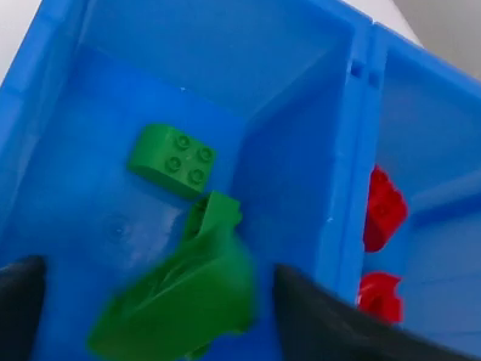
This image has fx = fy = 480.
* **the green lego at <168, 158> sideways distance from gripper:** 1 millimeter to the right
* **distance, fingertips to the blue bin at <165, 24>:** 180 millimeters
* **measured depth of the green lego at <168, 158>:** 283 millimeters
